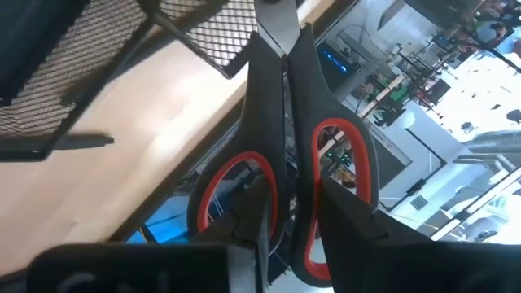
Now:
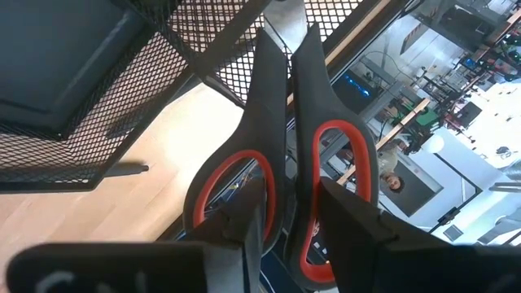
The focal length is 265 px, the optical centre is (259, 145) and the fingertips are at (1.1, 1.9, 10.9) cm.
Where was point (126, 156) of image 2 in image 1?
[85, 125]
